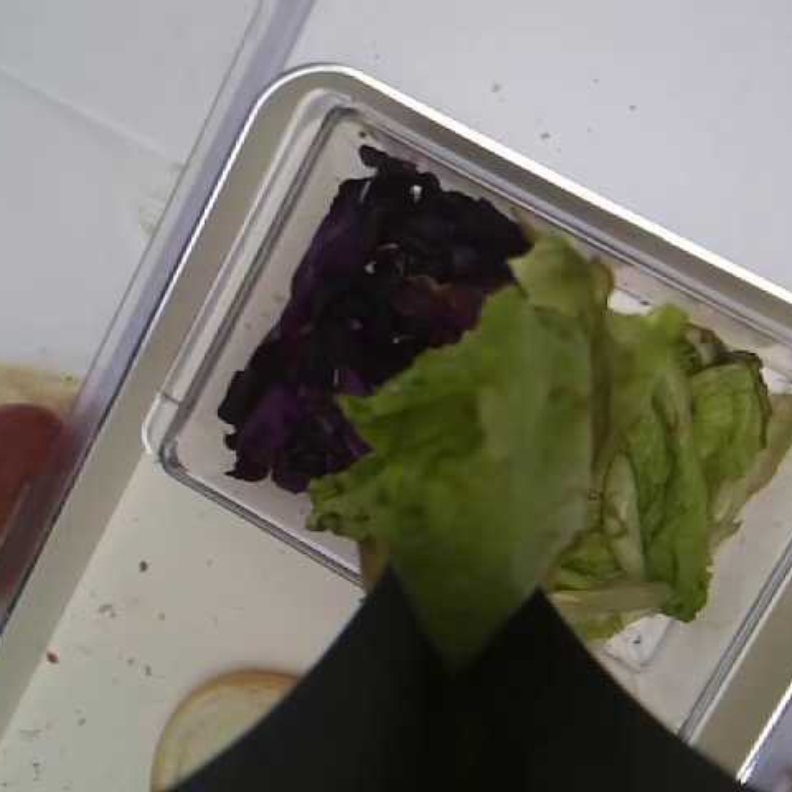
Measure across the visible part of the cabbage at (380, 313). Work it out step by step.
Real span ≈ 11.9 cm
Endpoints: (284, 489), (449, 190)
Span in the image = √((449 − 284)² + (489 − 190)²) = 342 px
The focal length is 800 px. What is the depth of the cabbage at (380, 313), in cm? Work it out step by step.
Depth = focal length × real span ÷ span in the image = 800 × 11.9 ÷ 342 = 27.8 cm
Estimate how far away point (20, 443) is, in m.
0.283
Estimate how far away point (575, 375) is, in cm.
10.1
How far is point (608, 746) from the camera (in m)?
0.067
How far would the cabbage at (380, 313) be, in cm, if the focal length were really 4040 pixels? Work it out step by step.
Depth = focal length × real span ÷ span in the image = 4040 × 11.9 ÷ 342 = 140.6 cm
